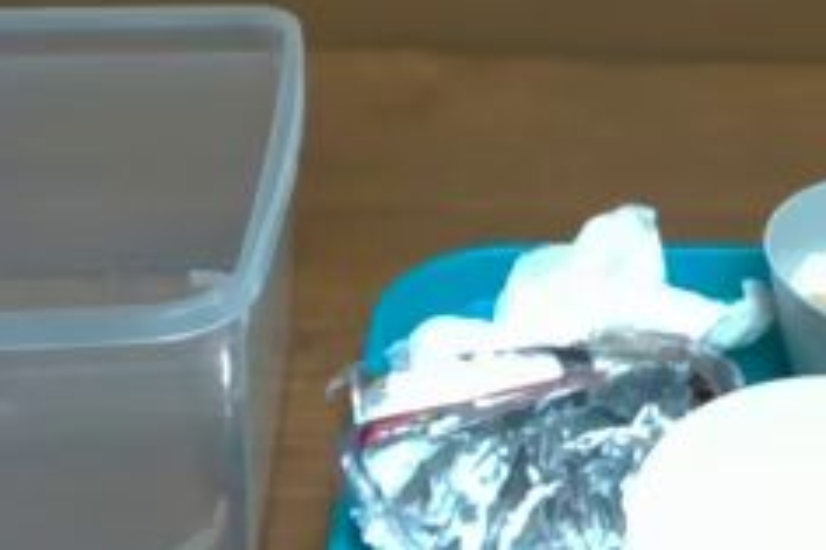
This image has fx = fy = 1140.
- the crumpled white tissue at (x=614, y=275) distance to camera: 37.2 cm
